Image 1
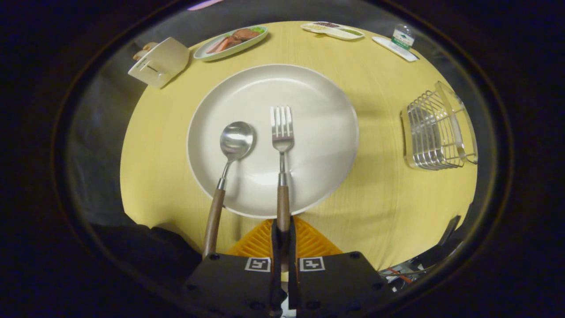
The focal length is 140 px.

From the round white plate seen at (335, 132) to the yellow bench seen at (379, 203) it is 12.1 cm.
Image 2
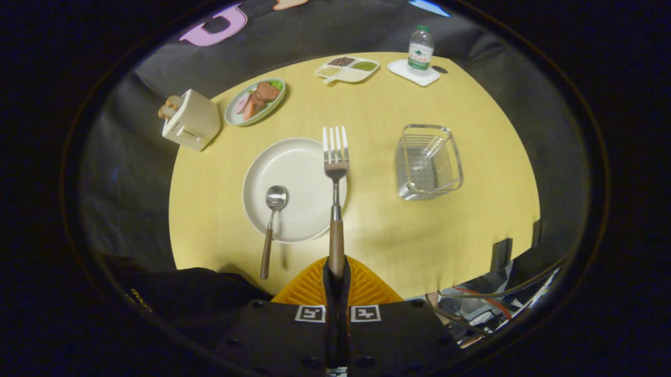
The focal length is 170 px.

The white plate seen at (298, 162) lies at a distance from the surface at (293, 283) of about 27.8 cm.
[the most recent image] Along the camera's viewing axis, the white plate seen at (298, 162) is 32.9 cm out.
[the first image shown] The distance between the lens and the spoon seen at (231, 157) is 16.6 cm.
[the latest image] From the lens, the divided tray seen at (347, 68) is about 38.3 cm away.
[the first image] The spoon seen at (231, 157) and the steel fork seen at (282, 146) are 6.3 cm apart.
